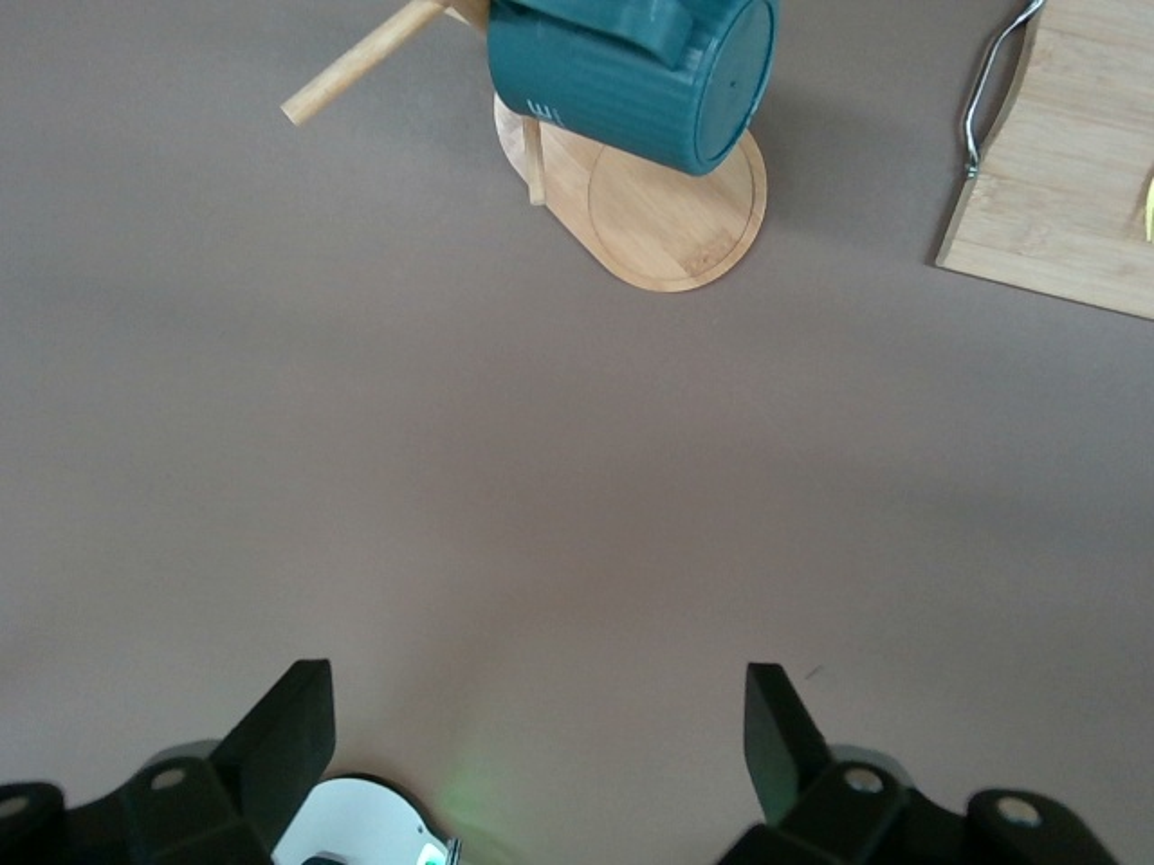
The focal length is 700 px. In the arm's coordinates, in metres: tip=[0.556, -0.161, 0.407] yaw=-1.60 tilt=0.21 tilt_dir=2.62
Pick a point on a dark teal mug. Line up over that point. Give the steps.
Dark teal mug: pixel (659, 80)
Where the gripper would land: (622, 376)
Error right in the image ≈ 0.026 m
Error up in the image ≈ 0.162 m
Image right, in the arm's axes = (cos(yaw), sin(yaw)) = (cos(-1.60), sin(-1.60)) = (-0.029, -1.000)
Image up, in the arm's axes = (-sin(yaw), cos(yaw)) = (1.000, -0.029)
Move = error right * image right + error up * image up = 0.026 * (-0.029, -1.000) + 0.162 * (1.000, -0.029) = (0.161, -0.031) m
Target = tip + move = (0.556, -0.161) + (0.161, -0.031) = (0.717, -0.192) m
Distance to move = sqrt(0.161^2 + (-0.031)^2) = 0.164 m
Lined up before the move (within 0.02 m)? 0.164 >= 0.02, so no
